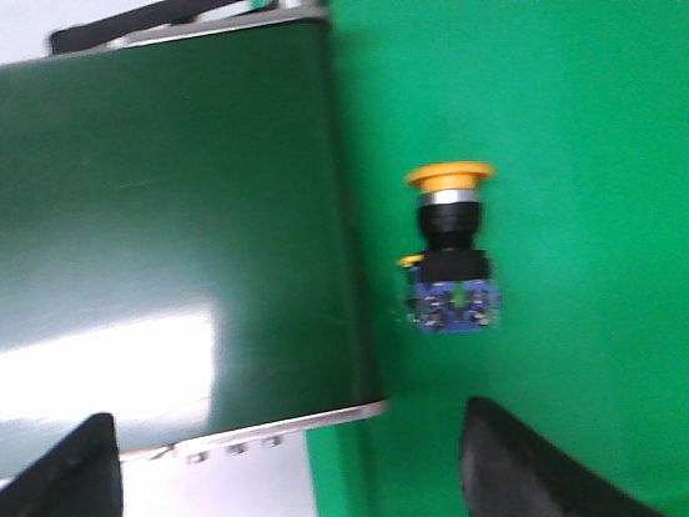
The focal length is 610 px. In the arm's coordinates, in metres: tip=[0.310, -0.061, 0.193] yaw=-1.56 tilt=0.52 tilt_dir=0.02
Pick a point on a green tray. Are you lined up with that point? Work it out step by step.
Green tray: at (566, 94)
Going straight down, the gripper lands at: (301, 420)
Gap right in the picture ≈ 0.138 m
Gap up in the picture ≈ 0.155 m
Picture right, in the arm's axes = (cos(yaw), sin(yaw)) = (cos(-1.56), sin(-1.56)) = (0.011, -1.000)
Picture up, in the arm's axes = (-sin(yaw), cos(yaw)) = (1.000, 0.011)
Move = gap right × picture right + gap up × picture up = 0.138 × (0.011, -1.000) + 0.155 × (1.000, 0.011) = (0.157, -0.136) m
Goal = tip + move = (0.310, -0.061) + (0.157, -0.136) = (0.467, -0.197) m
Distance to move = √(0.157² + (-0.136)²) = 0.208 m
Lined up (within 0.02 m)? 0.208 ≥ 0.02, so no
